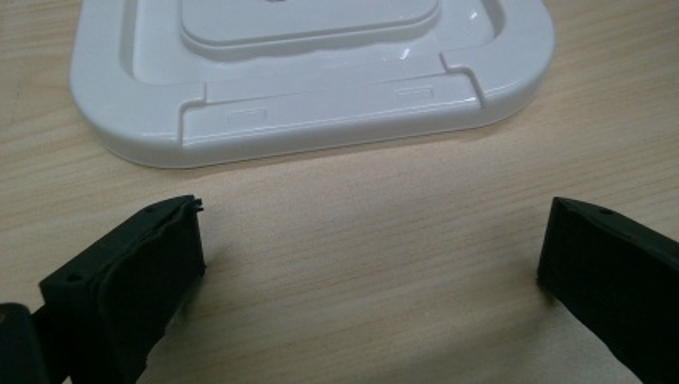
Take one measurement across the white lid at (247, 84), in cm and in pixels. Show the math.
Physical span: about 15.4 cm
Opposite edges: (72, 84), (537, 84)
Span in the image = 537 - 72 = 465 px
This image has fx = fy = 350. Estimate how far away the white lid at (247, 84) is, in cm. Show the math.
Distance = focal length * physical span / span in the image = 350 * 15.4 / 465 = 11.6 cm
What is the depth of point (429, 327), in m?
0.09
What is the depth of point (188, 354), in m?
0.09
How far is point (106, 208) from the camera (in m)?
0.11
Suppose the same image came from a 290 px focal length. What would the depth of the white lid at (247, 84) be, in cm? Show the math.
Distance = focal length * physical span / span in the image = 290 * 15.4 / 465 = 9.6 cm
